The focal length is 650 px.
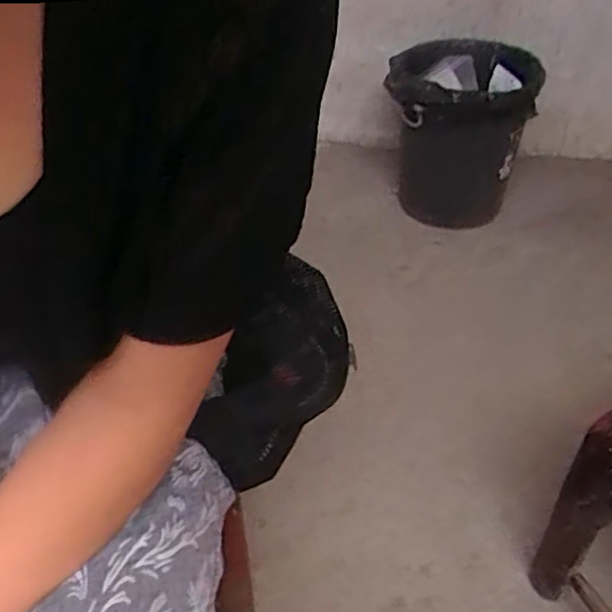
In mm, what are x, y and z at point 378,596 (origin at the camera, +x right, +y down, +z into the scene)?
(84, 335, 752)

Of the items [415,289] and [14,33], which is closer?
[14,33]

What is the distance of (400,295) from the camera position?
1.221m

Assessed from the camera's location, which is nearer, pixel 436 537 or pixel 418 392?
pixel 436 537

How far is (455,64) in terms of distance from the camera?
117.1cm

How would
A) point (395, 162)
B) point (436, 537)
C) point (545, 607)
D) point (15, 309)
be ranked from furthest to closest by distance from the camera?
point (395, 162)
point (436, 537)
point (545, 607)
point (15, 309)

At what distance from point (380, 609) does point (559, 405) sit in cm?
58.5

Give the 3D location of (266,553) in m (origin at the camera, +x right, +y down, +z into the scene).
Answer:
(-0.047, 0.297, 0.785)

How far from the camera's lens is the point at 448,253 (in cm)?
126.6

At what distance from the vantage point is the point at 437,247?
4.177 ft

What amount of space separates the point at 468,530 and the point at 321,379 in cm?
40.2

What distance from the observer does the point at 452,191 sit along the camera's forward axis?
1.252 metres

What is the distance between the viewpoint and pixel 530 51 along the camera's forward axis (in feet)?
3.988

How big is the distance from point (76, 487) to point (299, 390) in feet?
0.693

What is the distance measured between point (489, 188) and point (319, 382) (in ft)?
2.643

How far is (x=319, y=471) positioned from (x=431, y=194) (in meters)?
0.638

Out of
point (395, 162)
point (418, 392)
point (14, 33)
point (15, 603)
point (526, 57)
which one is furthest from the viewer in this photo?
point (395, 162)

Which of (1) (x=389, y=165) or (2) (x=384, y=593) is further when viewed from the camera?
(1) (x=389, y=165)

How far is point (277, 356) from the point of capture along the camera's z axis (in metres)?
0.535

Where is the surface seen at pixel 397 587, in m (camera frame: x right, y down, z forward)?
(0.106, 0.327, 0.758)

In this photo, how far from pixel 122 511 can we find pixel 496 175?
101.8 centimetres

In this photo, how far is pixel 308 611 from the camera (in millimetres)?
739

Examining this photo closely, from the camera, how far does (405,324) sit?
116.9 cm
